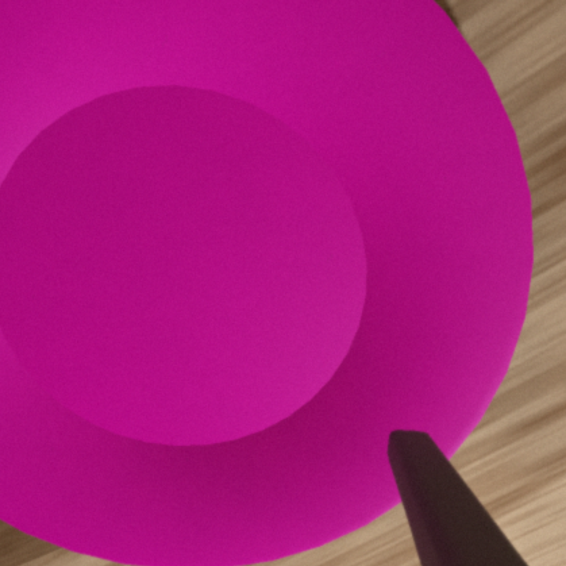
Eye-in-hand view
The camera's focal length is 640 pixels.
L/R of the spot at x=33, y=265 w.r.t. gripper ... left
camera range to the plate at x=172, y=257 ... 18.1cm
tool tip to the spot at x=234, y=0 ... 10.4cm
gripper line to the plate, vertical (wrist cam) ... up 0.1cm
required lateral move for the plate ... left
